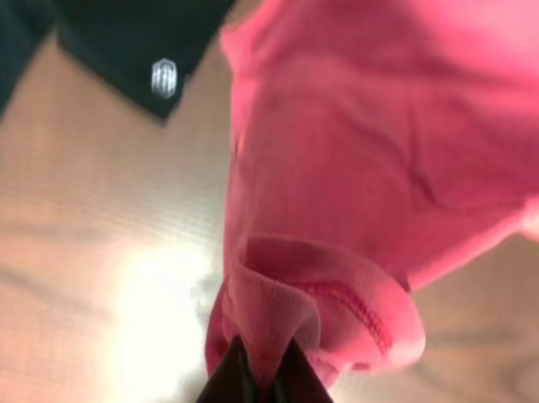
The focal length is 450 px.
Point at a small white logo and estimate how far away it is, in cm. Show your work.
Pixel: (166, 75)
Edges: (164, 59), (164, 97)
Span in pixels = 97 - 59 = 38 px
Physical span ≈ 2.9 cm
Depth = focal length × physical span / span in pixels = 450 × 2.9 / 38 = 34.3 cm
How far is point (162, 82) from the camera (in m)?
0.339
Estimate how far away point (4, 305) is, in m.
0.378
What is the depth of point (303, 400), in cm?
6.5
